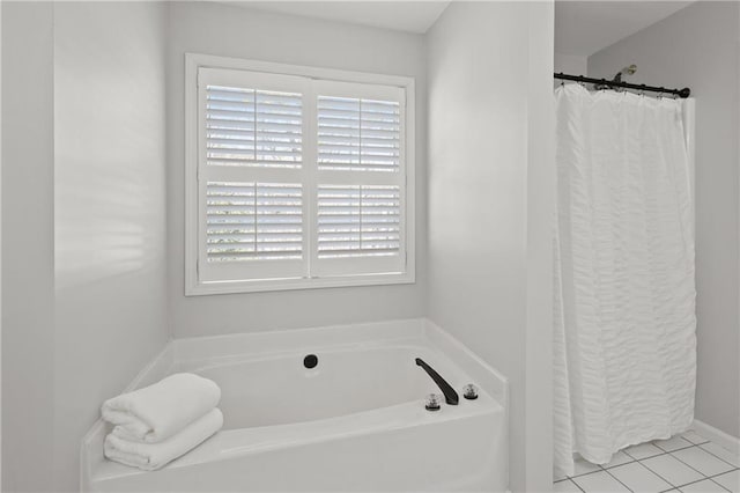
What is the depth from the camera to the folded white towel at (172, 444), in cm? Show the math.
Opposite edges: (103, 452), (223, 425)
Actual size across the line of sight ≈ 39.6 cm
Apparent size = √((223 − 103)² + (452 − 425)²) = 123 px
Focal length ≈ 390 px
Depth = focal length × actual size / apparent size = 390 × 39.6 / 123 = 125.6 cm
